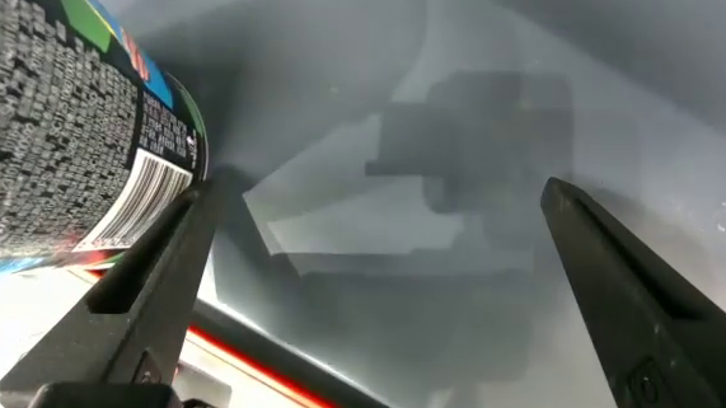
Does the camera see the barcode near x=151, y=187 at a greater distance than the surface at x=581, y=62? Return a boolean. False
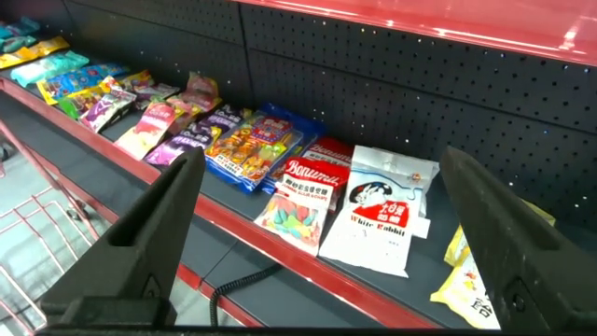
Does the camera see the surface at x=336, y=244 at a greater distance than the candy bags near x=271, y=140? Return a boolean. False
